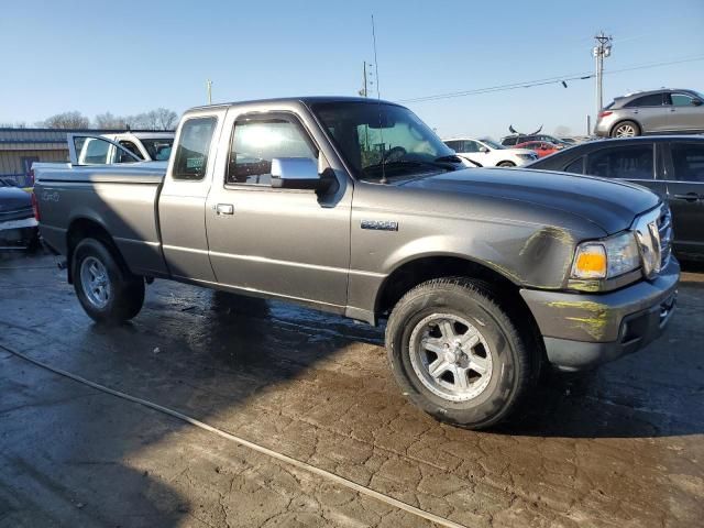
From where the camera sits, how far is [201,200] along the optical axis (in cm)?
441

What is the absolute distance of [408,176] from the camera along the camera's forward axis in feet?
12.6

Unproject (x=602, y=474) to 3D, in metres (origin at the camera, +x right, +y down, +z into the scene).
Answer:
(1.25, 1.05, 2.86)

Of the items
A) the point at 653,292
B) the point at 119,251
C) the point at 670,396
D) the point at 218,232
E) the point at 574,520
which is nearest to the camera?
the point at 574,520

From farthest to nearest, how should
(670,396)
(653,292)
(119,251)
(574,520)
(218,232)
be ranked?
(119,251) > (218,232) > (670,396) > (653,292) > (574,520)

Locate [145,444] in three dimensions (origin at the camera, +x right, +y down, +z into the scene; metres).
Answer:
(-1.20, 1.06, 3.35)

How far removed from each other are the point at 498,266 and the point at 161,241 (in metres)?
2.97

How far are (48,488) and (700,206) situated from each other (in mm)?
6446

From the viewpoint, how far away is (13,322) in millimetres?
5871

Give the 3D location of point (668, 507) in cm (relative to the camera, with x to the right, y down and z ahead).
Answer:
(142, 109, 258)

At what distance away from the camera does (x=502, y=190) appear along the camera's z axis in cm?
329

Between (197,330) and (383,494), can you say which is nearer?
(383,494)

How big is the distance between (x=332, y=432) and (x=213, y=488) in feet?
2.58

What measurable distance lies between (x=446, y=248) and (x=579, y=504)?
4.66 ft

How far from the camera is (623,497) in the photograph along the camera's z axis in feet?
8.74

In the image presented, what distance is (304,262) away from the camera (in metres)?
3.89

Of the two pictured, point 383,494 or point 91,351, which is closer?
point 383,494

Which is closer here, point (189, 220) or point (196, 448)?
point (196, 448)

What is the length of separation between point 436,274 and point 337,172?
92cm

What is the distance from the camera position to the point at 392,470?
298cm

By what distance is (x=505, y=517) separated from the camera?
2.57 m

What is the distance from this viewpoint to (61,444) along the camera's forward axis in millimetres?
3396

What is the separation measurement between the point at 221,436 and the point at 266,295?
3.79ft
